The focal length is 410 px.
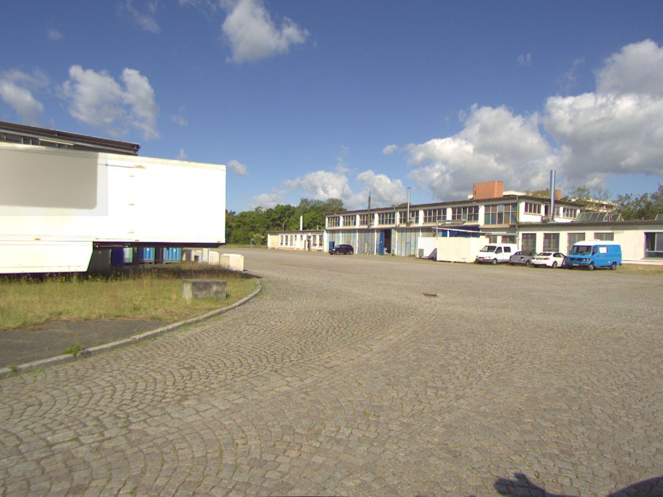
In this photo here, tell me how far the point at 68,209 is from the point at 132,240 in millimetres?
1951

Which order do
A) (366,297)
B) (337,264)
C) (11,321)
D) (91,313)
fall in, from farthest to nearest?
(337,264) > (366,297) > (91,313) > (11,321)

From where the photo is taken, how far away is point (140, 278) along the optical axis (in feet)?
37.7

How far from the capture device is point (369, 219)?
68667mm

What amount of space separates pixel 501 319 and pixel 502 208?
143 ft

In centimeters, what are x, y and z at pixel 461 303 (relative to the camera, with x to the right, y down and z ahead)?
(362, 148, 1161)

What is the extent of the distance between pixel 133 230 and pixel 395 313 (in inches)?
312

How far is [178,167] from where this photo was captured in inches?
489

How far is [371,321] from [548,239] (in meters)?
42.0

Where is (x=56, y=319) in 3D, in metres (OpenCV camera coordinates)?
(-4.75, 1.17, 6.80)

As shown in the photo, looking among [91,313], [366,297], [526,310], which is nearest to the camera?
[91,313]

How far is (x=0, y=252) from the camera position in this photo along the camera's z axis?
33.2ft

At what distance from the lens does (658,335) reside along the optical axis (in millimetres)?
7617

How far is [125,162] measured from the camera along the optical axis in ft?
38.2

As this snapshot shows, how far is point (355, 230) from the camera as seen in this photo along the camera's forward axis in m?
72.2

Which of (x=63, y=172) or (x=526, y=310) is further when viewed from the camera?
(x=63, y=172)

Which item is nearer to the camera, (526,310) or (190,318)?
(190,318)

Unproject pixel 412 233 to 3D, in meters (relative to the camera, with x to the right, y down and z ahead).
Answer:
(11.92, -2.12, 60.86)

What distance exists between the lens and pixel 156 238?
12.1 metres

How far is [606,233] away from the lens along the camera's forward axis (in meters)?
39.7

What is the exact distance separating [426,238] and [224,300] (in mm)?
45070

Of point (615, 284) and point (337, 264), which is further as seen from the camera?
point (337, 264)

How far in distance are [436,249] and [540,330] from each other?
132 ft
